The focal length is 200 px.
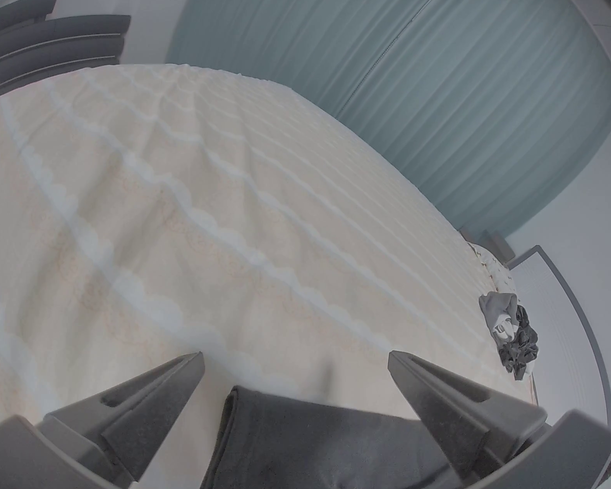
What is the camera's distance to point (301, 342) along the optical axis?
0.13m

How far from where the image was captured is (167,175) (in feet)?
0.49

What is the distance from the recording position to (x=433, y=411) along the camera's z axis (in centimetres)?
5.2

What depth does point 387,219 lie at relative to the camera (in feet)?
1.28

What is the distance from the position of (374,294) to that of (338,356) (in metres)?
0.10

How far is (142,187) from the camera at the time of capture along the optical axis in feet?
0.43

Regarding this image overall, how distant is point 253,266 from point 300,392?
0.09 metres

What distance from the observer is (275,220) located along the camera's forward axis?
195 mm

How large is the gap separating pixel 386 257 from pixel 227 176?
0.24m

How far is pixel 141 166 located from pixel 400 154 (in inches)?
60.20

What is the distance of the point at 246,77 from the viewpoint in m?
0.65

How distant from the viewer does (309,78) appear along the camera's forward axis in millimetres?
1153

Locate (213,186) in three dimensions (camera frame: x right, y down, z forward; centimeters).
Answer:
(-8.6, -5.5, 17.5)

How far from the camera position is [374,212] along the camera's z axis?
1.225ft

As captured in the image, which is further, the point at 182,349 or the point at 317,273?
the point at 317,273

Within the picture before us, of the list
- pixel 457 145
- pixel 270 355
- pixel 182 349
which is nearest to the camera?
pixel 182 349

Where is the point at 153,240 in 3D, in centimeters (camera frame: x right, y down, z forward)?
(-10.2, -0.4, 11.4)

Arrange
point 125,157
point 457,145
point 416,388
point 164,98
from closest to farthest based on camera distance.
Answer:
point 416,388 → point 125,157 → point 164,98 → point 457,145

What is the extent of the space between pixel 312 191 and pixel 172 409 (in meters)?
0.27

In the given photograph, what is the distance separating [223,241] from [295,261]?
64 mm

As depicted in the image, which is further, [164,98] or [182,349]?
[164,98]

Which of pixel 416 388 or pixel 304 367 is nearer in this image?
pixel 416 388

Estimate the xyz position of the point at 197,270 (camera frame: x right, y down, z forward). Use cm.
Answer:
(-7.1, 1.7, 12.1)
